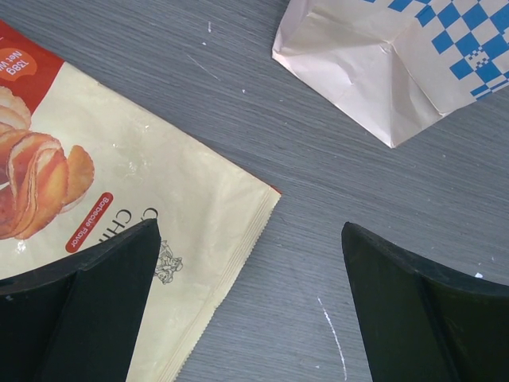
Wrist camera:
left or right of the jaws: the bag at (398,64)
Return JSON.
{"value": "right"}
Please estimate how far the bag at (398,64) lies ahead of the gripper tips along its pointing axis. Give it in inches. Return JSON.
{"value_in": 5.8}
